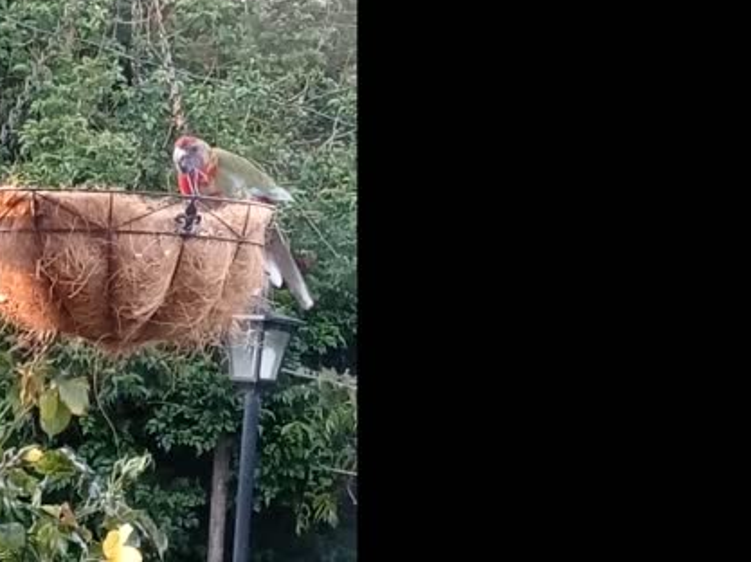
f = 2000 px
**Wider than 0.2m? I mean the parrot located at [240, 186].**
No.

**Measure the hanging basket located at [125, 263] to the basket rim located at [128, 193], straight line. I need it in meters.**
0.08

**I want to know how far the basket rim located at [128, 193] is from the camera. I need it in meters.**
2.38

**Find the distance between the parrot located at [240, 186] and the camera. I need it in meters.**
3.14

